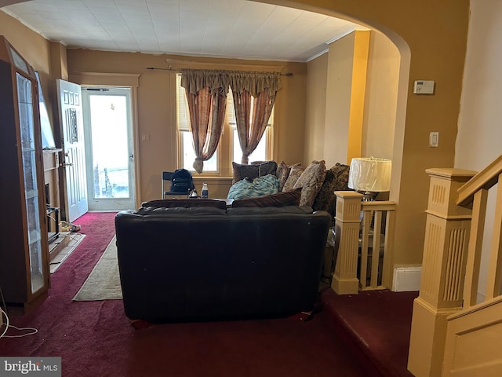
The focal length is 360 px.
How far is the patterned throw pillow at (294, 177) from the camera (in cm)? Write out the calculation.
Endpoints: (299, 163), (283, 191)
Actual span ≈ 39.5 cm
Span in pixels = √((299 - 283)² + (191 - 163)²) = 32 px
Depth = focal length × actual span / span in pixels = 360 × 39.5 / 32 = 444.4 cm
